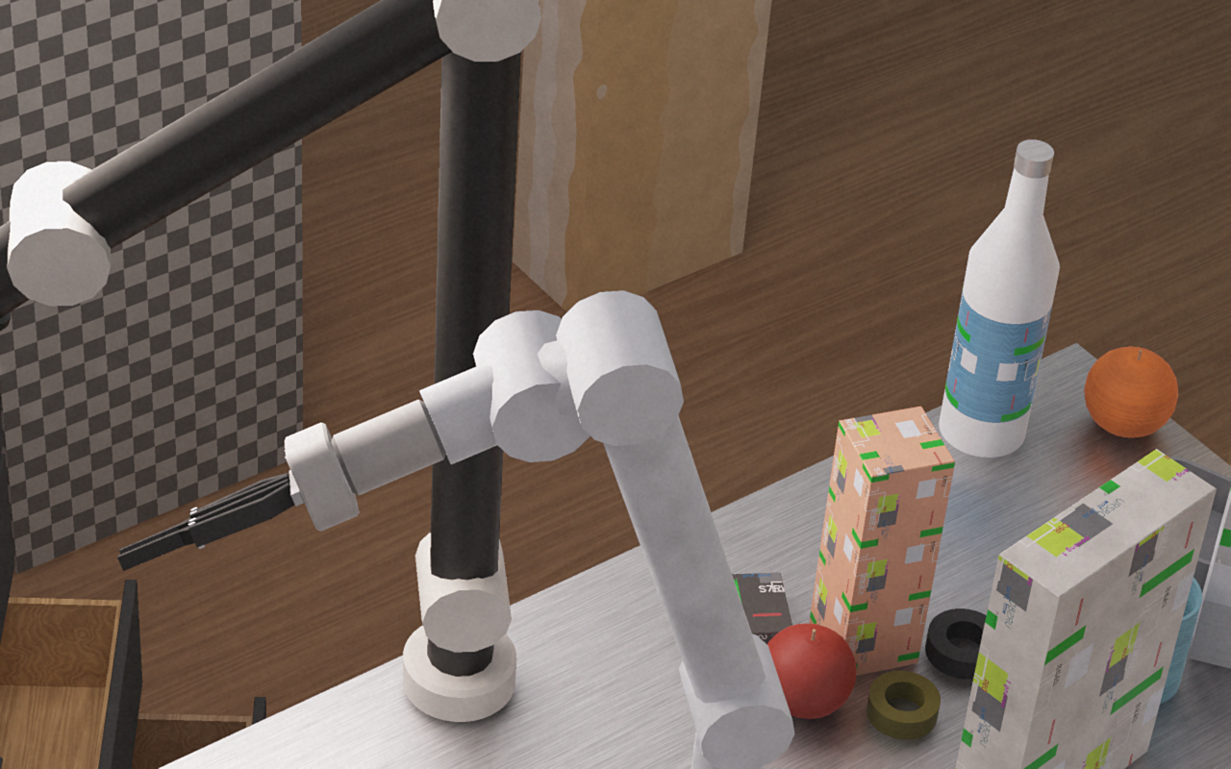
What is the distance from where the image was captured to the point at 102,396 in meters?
3.60

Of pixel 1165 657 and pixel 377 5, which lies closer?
pixel 377 5

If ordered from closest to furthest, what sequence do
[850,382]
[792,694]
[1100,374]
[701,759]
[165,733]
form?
1. [701,759]
2. [792,694]
3. [1100,374]
4. [165,733]
5. [850,382]

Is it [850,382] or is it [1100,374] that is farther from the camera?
[850,382]

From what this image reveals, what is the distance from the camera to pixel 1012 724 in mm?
2167

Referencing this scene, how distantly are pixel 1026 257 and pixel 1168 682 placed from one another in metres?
0.37

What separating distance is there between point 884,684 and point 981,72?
244.2 cm

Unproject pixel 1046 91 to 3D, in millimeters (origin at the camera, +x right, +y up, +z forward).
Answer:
(666, 452, 4634)

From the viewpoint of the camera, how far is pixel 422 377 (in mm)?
4025

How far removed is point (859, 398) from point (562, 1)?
67.5 cm

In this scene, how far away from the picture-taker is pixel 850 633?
2.35 meters

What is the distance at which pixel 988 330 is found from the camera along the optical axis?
8.242 ft

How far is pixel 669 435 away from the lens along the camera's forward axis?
1.93 metres

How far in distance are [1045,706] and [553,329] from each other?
19.01 inches

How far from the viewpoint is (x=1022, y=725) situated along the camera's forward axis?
215.9 cm

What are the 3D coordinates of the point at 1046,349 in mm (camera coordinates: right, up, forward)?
(597, 49, 4155)

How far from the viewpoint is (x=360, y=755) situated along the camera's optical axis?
7.517 ft
